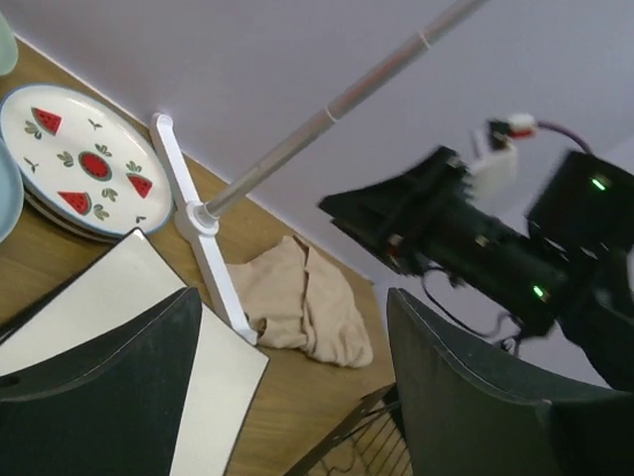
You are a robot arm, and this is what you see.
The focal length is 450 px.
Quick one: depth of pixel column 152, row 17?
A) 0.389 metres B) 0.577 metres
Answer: B) 0.577 metres
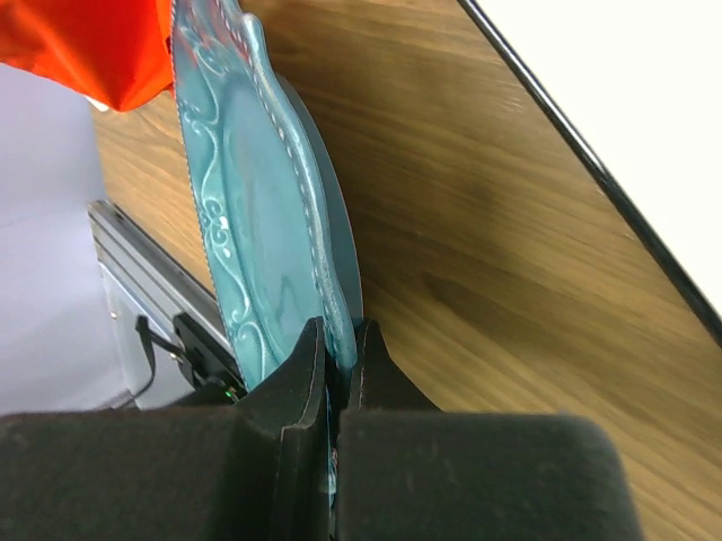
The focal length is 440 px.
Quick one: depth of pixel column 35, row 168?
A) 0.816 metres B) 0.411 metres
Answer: B) 0.411 metres
